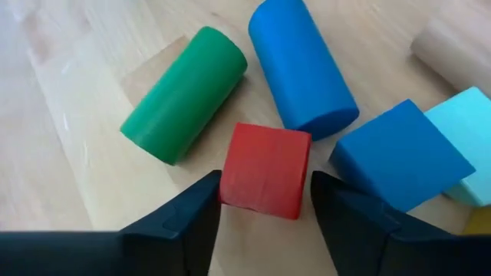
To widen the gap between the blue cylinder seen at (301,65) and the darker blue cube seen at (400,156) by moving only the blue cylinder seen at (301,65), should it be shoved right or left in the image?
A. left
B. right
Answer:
A
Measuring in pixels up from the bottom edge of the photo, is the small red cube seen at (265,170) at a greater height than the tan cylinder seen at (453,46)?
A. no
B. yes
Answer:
A
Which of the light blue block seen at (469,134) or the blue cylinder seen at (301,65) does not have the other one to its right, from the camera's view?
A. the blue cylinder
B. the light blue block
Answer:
B
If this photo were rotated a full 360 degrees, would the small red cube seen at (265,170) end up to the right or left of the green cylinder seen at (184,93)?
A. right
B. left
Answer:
A
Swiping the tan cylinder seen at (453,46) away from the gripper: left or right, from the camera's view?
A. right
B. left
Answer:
A
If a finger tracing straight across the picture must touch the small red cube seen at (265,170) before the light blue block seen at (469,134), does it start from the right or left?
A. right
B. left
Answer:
B
